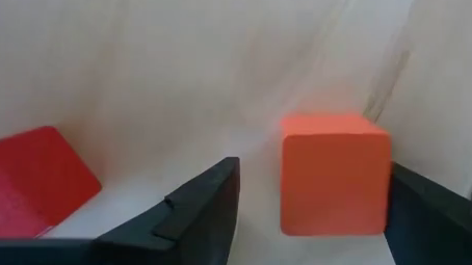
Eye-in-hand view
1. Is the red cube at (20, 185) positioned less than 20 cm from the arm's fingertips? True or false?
True.
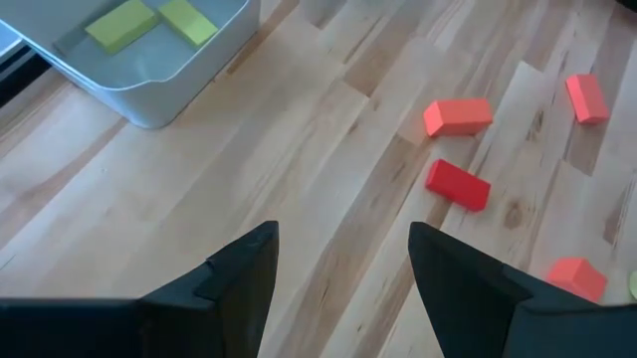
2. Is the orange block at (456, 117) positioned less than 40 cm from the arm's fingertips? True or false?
True.
